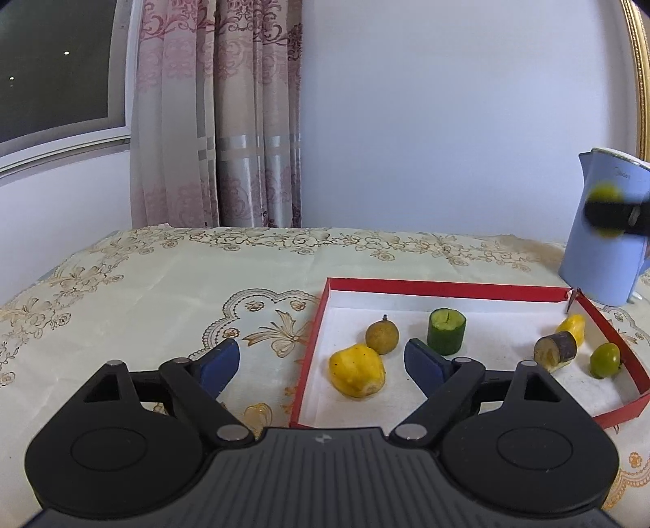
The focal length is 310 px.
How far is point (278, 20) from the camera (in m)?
0.78
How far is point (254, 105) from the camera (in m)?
0.81
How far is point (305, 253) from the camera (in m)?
0.46
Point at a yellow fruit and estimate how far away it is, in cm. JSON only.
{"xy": [357, 373], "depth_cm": 21.1}
